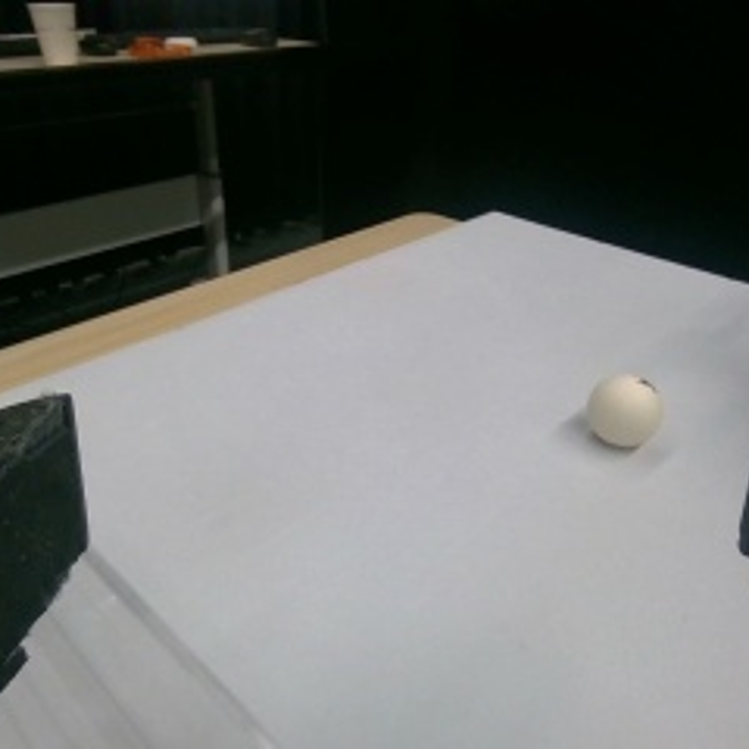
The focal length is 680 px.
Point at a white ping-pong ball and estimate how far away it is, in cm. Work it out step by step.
Pixel: (625, 413)
Opposite edges: (598, 384), (649, 435)
Size in pixels = sqrt((649 - 598)^2 + (435 - 384)^2) = 72 px
Actual size: about 3.8 cm
Depth = focal length * actual size / size in pixels = 680 * 3.8 / 72 = 35.9 cm
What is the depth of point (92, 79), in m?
1.150
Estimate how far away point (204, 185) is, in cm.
196.4
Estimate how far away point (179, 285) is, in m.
2.153
